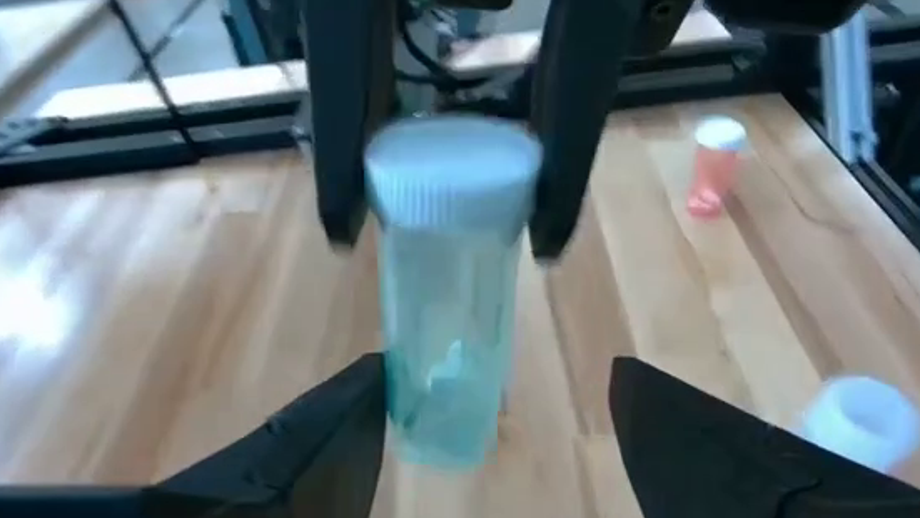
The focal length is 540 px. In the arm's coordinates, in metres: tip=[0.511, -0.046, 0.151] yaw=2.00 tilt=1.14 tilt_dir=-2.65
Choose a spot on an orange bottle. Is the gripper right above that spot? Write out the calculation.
Orange bottle: pixel (718, 132)
Where the gripper would land: (511, 383)
Offset right in the picture ≈ 0.142 m
Offset up in the picture ≈ 0.252 m
Picture right, in the arm's axes = (cos(yaw), sin(yaw)) = (cos(2.00), sin(2.00)) = (-0.416, 0.909)
Picture up, in the arm's axes = (-sin(yaw), cos(yaw)) = (-0.909, -0.416)
Move = offset right · picture right + offset up · picture up = 0.142 · (-0.416, 0.909) + 0.252 · (-0.909, -0.416) = (-0.288, 0.024) m
New position = tip + move = (0.511, -0.046) + (-0.288, 0.024) = (0.223, -0.022) m
Length of the move = √((-0.288)² + 0.024²) = 0.289 m
Lined up (within 0.02 m)? 0.289 ≥ 0.02, so no
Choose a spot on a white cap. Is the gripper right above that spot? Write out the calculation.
White cap: pixel (864, 420)
Where the gripper would land: (511, 383)
Offset right in the picture ≈ 0.131 m
Offset up in the picture ≈ 0.047 m (as if seen from straight overhead; perspective puts the point's pixel below the landing spot)
Picture right, in the arm's axes = (cos(yaw), sin(yaw)) = (cos(2.00), sin(2.00)) = (-0.416, 0.909)
Picture up, in the arm's axes = (-sin(yaw), cos(yaw)) = (-0.909, -0.416)
Move = offset right · picture right + offset up · picture up = 0.131 · (-0.416, 0.909) + 0.047 · (-0.909, -0.416) = (-0.097, 0.100) m
New position = tip + move = (0.511, -0.046) + (-0.097, 0.100) = (0.414, 0.054) m
Length of the move = √((-0.097)² + 0.100²) = 0.139 m
Lined up (within 0.02 m)? 0.139 ≥ 0.02, so no
